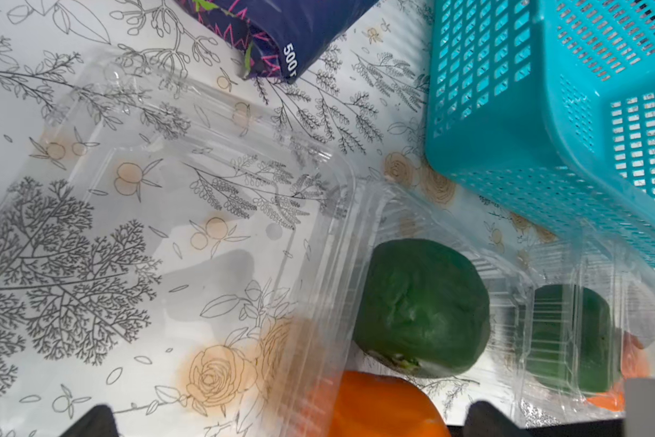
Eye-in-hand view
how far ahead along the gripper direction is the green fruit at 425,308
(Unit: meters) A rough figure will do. Approx. 0.07 m.
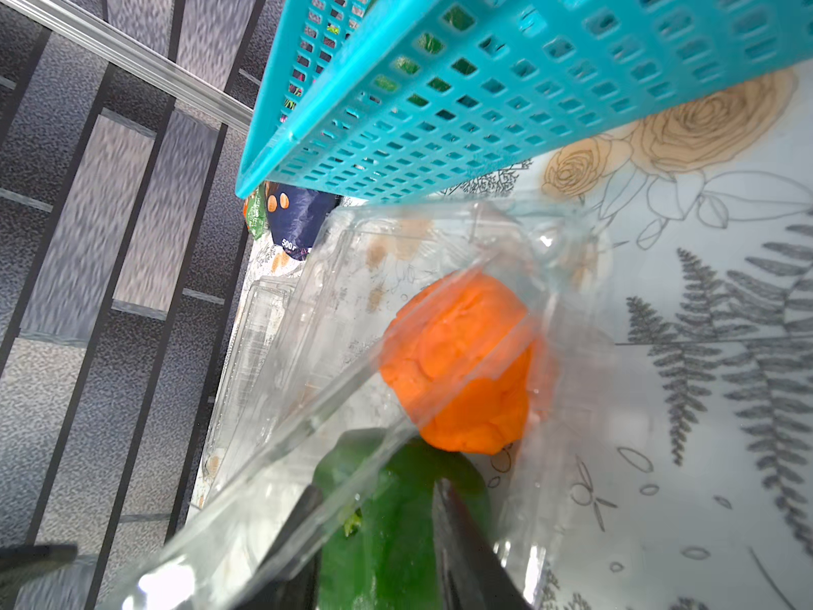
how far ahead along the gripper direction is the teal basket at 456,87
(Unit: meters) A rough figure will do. Approx. 0.07 m.
